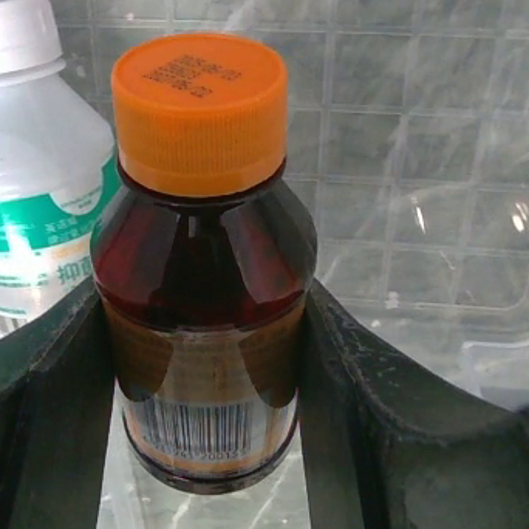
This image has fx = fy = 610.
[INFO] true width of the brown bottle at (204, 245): 4 cm
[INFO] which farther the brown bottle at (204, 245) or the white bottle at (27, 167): the white bottle
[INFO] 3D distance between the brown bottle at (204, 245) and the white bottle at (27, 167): 7 cm
